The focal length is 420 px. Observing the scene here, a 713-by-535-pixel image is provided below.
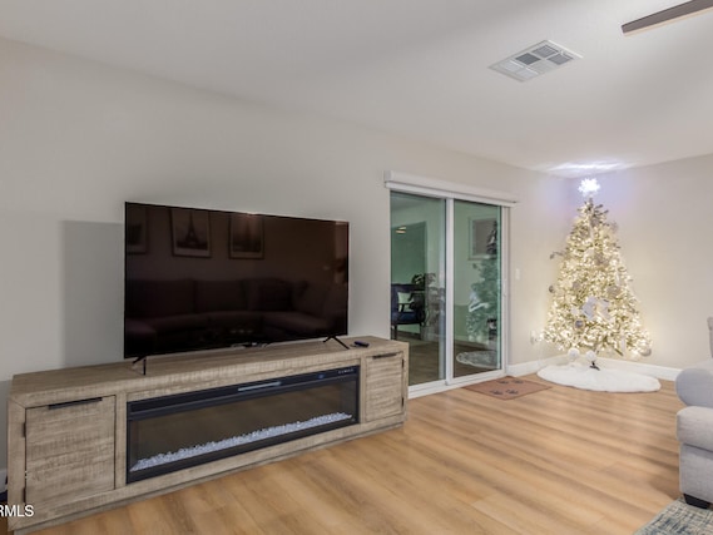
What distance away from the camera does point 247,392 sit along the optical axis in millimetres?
2494

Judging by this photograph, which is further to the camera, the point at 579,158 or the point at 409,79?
the point at 579,158

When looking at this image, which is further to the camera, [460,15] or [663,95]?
[663,95]

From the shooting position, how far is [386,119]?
353 centimetres

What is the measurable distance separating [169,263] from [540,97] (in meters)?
2.75

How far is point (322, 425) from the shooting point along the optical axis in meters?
2.86

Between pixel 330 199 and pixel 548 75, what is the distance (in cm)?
178

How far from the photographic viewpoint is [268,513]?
2085mm

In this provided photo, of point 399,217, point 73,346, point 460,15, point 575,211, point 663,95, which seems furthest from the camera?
point 575,211

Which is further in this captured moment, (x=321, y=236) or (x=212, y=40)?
(x=321, y=236)

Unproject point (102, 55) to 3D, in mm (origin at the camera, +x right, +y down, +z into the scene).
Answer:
(-1512, -1258, 2454)

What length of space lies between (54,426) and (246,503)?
99cm

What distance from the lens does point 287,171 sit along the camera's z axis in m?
3.27

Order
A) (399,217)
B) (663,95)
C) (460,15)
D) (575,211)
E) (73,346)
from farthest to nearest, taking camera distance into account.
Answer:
(575,211) → (399,217) → (663,95) → (73,346) → (460,15)

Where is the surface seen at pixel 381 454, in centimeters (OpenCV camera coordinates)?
(16, 124, 278)

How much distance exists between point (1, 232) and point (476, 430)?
3.36m

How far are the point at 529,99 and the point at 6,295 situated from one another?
3558 millimetres

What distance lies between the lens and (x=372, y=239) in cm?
380

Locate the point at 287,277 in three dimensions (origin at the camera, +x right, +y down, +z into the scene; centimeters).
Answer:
(-48, 7, 289)

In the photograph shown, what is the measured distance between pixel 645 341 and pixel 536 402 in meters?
1.87

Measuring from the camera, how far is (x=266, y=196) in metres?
3.16

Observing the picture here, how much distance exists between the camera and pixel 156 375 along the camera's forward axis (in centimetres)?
222

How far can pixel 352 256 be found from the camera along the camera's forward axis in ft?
12.0
